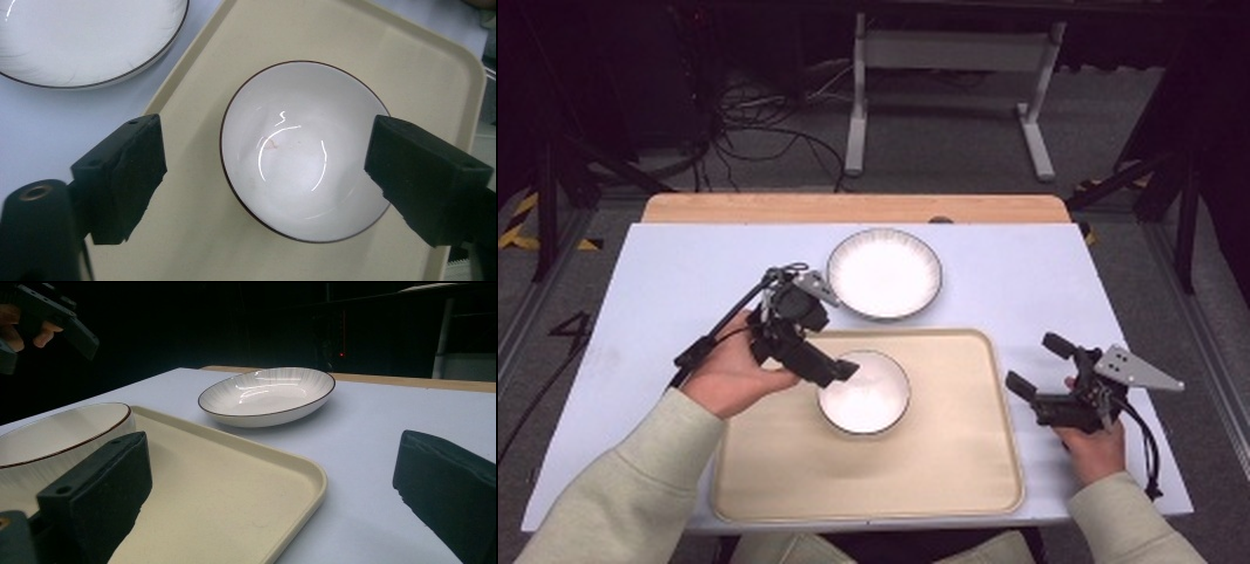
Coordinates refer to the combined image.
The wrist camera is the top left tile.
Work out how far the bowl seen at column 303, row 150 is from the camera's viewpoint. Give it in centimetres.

Around 21.4cm.

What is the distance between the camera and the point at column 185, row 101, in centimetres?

It's about 22.4cm away.

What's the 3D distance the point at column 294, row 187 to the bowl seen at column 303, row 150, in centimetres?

Roughly 3.2cm in a straight line.

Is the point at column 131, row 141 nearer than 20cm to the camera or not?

yes

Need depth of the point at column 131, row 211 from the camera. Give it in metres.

It's about 0.074m away.

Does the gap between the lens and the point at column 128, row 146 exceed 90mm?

no

